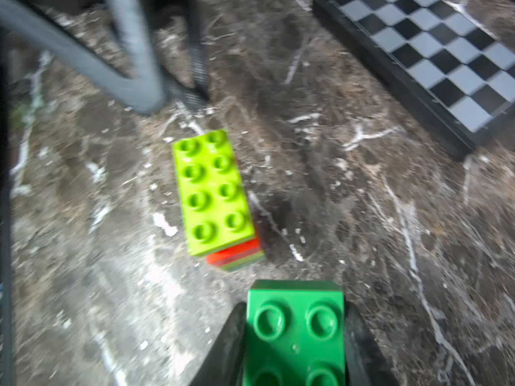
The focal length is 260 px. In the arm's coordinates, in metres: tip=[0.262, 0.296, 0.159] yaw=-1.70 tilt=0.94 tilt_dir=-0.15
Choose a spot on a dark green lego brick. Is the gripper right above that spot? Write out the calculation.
Dark green lego brick: pixel (295, 326)
Where the gripper would land: (293, 312)
Offset right in the image: about 0.001 m
Offset up in the image: about -0.004 m
Image right, in the arm's axes = (cos(yaw), sin(yaw)) = (cos(-1.70), sin(-1.70)) = (-0.129, -0.992)
Image up, in the arm's axes = (-sin(yaw), cos(yaw)) = (0.992, -0.129)
Move = offset right * image right + offset up * image up = 0.001 * (-0.129, -0.992) + (-0.004) * (0.992, -0.129) = (-0.004, 0.000) m
Goal = tip + move = (0.262, 0.296) + (-0.004, 0.000) = (0.258, 0.296) m
Distance to move = sqrt((-0.004)^2 + 0.000^2) = 0.004 m
Lined up (within 0.02 m)? 0.004 < 0.02, so yes
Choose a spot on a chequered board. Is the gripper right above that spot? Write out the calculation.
Chequered board: pixel (434, 51)
Where the gripper would land: (293, 312)
Offset right in the image: about 0.173 m
Offset up in the image: about 0.264 m
Image right, in the arm's axes = (cos(yaw), sin(yaw)) = (cos(-1.70), sin(-1.70)) = (-0.129, -0.992)
Image up, in the arm's axes = (-sin(yaw), cos(yaw)) = (0.992, -0.129)
Move = offset right * image right + offset up * image up = 0.173 * (-0.129, -0.992) + 0.264 * (0.992, -0.129) = (0.240, -0.206) m
Goal = tip + move = (0.262, 0.296) + (0.240, -0.206) = (0.502, 0.090) m
Distance to move = sqrt(0.240^2 + (-0.206)^2) = 0.316 m
Lined up (within 0.02 m)? 0.316 >= 0.02, so no
